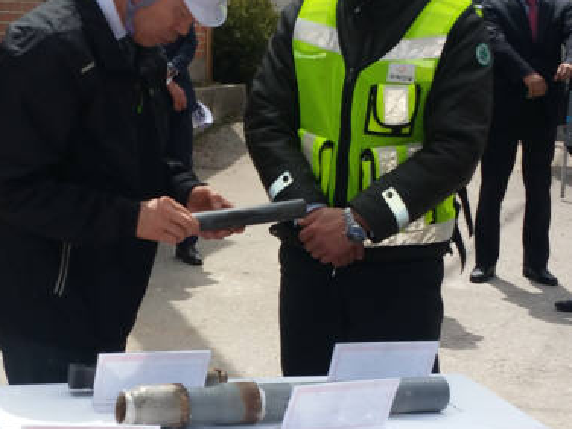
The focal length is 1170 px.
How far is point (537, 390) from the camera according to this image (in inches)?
215

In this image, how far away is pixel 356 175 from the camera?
9.69 feet

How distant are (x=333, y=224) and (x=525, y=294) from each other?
4.62 metres

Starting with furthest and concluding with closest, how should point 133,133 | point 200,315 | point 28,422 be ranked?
point 200,315 > point 133,133 > point 28,422

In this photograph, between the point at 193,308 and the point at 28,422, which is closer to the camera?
the point at 28,422

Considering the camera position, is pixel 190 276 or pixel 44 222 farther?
pixel 190 276

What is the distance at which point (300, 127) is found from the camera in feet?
10.2

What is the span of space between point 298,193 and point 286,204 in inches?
14.6

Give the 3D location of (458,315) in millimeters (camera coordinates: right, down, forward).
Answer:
(980, 574, 6688)

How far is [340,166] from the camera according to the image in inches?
117

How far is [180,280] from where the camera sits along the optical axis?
7060 millimetres

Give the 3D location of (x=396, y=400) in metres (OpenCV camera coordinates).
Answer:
(0.22, 0.38, 2.39)

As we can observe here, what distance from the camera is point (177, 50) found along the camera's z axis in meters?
6.88

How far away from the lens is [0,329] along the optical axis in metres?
2.72

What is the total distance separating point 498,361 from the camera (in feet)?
19.3

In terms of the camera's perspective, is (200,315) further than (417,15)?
Yes

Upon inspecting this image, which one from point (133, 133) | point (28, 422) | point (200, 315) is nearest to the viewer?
point (28, 422)

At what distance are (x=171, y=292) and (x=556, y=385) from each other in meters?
2.32

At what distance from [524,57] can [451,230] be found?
14.8ft

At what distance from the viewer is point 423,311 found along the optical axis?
3028 mm

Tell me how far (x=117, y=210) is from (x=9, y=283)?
35 cm

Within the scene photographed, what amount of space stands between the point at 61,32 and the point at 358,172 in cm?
86

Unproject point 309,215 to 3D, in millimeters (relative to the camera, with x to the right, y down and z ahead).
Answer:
(57, 2, 2871)
